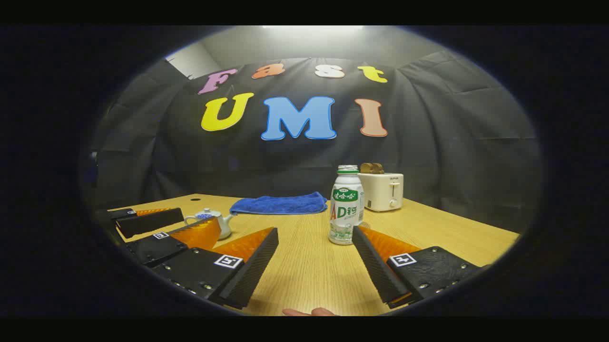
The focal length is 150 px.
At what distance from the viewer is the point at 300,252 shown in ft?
0.748

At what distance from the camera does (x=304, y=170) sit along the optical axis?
0.647m

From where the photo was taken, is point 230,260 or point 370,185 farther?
point 370,185

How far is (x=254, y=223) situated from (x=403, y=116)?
3.083 ft

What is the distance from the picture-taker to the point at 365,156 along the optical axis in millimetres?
638

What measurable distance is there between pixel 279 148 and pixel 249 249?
58.9 cm

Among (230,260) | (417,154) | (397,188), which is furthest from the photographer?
(417,154)

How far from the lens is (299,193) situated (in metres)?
0.664

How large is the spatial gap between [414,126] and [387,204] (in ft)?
1.875

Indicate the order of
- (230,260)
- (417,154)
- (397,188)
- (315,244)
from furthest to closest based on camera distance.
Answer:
(417,154) > (397,188) > (315,244) > (230,260)

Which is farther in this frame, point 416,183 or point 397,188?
point 416,183

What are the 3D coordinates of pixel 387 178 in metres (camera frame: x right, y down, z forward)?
(0.280, -0.014, 0.424)

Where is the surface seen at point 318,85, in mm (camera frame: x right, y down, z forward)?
(70, -578, 579)

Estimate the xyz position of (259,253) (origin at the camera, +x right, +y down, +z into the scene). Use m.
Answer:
(-0.035, 0.061, 0.091)

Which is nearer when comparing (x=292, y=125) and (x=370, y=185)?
(x=370, y=185)

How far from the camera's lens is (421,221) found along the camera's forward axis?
0.956 feet

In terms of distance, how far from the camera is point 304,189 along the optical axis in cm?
66.1

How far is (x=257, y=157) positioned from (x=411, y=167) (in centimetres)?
80.5

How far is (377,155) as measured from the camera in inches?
25.05

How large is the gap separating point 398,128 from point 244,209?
33.78 inches

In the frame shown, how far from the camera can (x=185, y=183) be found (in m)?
0.637

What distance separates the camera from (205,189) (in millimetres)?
678

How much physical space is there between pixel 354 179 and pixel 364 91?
70.8 centimetres
